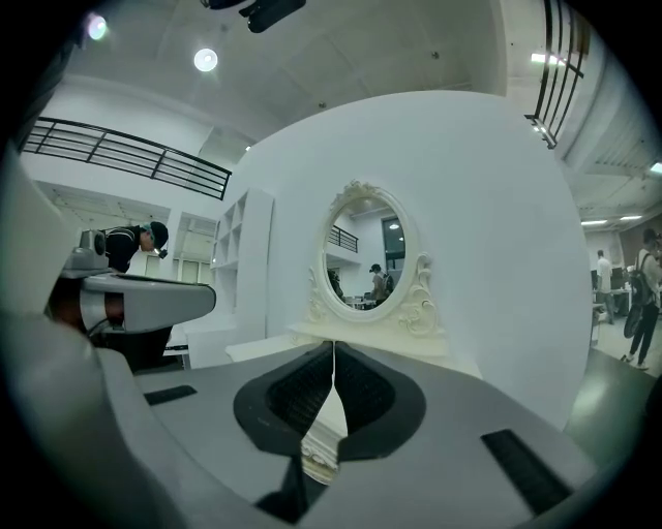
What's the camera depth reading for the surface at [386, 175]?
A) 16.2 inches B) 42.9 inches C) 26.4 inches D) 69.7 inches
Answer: C
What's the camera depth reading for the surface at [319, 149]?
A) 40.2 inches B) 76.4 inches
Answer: A
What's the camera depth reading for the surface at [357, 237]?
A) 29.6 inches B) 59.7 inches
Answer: A
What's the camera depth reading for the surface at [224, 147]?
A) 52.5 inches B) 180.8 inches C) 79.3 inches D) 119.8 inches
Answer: D
